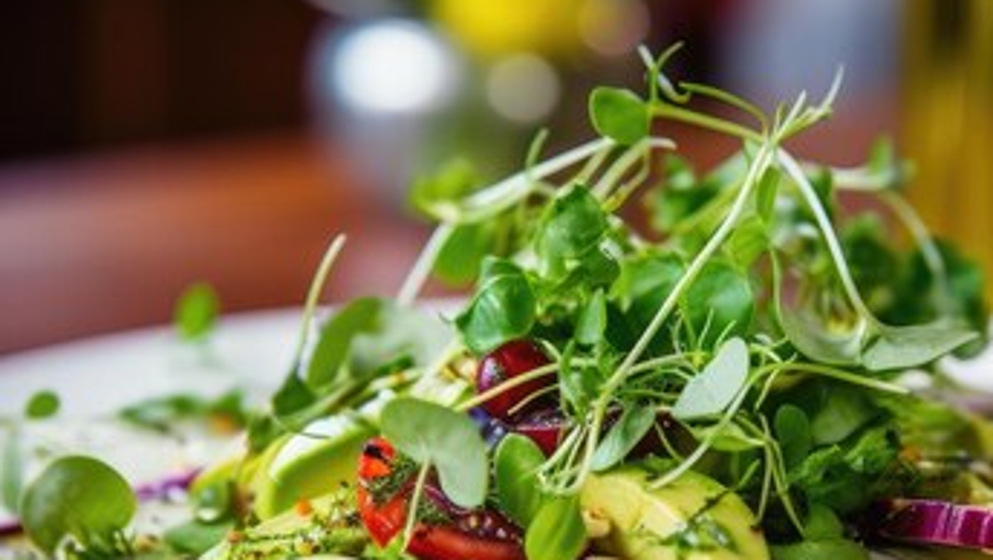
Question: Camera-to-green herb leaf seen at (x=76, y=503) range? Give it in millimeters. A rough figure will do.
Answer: 504

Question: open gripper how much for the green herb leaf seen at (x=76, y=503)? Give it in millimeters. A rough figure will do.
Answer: 13

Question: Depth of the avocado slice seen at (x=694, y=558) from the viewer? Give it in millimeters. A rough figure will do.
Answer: 441

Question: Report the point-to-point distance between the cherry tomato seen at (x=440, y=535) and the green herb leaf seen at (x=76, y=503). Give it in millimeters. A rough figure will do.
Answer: 76

